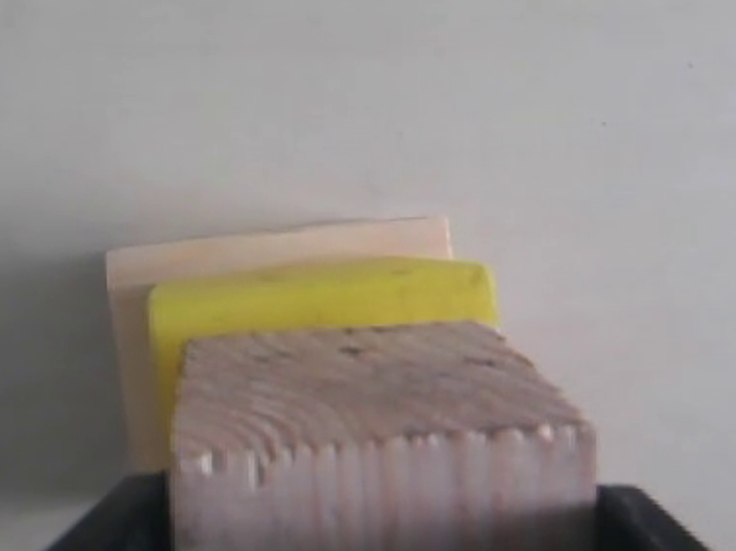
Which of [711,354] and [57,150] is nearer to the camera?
[57,150]

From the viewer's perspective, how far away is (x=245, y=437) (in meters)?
0.10

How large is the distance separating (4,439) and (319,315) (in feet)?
0.54

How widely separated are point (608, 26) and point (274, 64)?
4.45 inches

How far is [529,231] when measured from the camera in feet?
1.04

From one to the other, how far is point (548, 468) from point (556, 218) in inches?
8.78

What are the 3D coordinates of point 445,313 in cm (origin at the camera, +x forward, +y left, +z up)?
(16.5, -1.4, -0.7)

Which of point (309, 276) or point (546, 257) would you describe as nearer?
point (309, 276)

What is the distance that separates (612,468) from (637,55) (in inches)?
5.56

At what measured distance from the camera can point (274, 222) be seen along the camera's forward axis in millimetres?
299

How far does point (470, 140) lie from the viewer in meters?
0.31

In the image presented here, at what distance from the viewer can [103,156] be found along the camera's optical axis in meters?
0.29

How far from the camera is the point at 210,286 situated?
0.16 metres

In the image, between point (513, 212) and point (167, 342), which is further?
point (513, 212)

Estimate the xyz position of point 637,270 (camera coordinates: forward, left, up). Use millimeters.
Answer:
(327, -93, 2)

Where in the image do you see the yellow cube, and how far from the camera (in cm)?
(319,299), 16.2 cm

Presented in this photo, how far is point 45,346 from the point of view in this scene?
286mm

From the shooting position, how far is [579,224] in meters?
0.32
